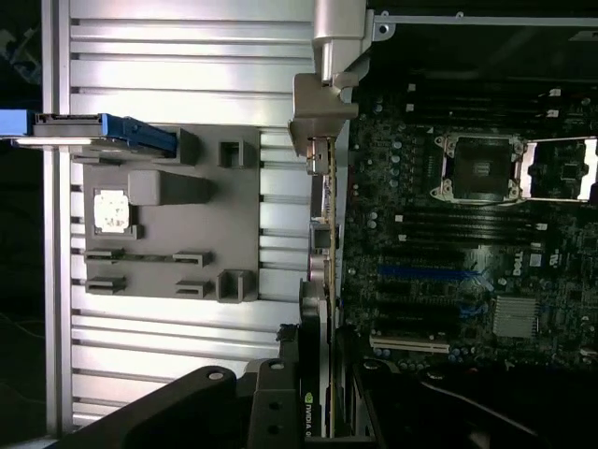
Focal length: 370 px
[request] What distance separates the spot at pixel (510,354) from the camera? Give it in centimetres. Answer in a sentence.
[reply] The spot at pixel (510,354) lies at roughly 40.7 centimeters from the camera.
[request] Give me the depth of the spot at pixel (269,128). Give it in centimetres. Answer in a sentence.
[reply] From the lens, the spot at pixel (269,128) is about 42.9 centimeters away.
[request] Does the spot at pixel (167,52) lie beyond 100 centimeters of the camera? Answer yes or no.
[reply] no
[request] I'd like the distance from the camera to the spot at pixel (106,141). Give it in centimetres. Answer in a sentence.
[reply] The picture puts the spot at pixel (106,141) at a depth of 29.4 centimeters.
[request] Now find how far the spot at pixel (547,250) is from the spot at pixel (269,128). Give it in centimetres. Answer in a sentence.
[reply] Measured in 3D, the distance from the spot at pixel (269,128) to the spot at pixel (547,250) is 33.5 centimeters.
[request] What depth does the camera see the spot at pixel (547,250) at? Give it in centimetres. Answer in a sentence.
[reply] The spot at pixel (547,250) sits 39.3 centimeters from the camera.
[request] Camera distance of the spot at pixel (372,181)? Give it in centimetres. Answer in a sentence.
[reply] From where the picture was taken, the spot at pixel (372,181) is about 40.3 centimeters away.
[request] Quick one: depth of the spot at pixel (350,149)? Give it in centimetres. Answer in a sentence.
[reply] The scene depth at the spot at pixel (350,149) is 40.0 centimeters.
